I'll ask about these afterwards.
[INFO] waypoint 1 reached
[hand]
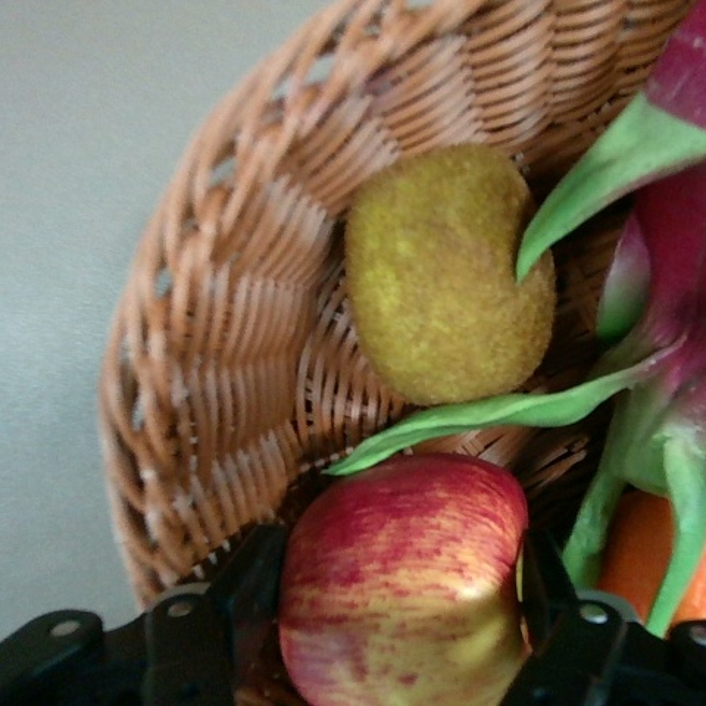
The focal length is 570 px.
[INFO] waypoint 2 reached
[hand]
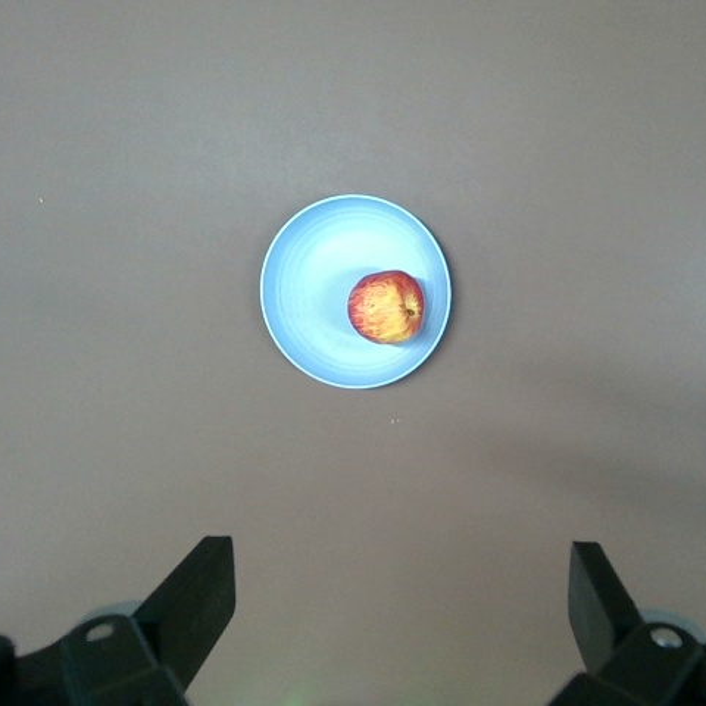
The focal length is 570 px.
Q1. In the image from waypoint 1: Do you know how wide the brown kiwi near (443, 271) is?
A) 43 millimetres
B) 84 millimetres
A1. A

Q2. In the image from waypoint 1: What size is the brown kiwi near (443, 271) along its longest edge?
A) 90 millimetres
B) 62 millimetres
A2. B

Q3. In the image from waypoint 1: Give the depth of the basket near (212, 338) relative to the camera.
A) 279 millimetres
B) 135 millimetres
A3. B

